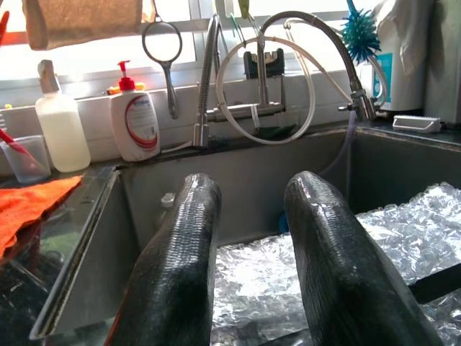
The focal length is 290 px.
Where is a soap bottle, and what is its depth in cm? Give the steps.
Pixel: (133, 118)
Edge pixels: (110, 116), (153, 105)
Span in the image = √((153 − 110)² + (116 − 105)²) = 44 px
True span ≈ 8.2 cm
Distance = focal length × true span / span in the image = 290 × 8.2 / 44 = 54.0 cm
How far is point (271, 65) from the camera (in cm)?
64.4
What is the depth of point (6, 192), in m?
0.439
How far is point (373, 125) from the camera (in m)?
0.622
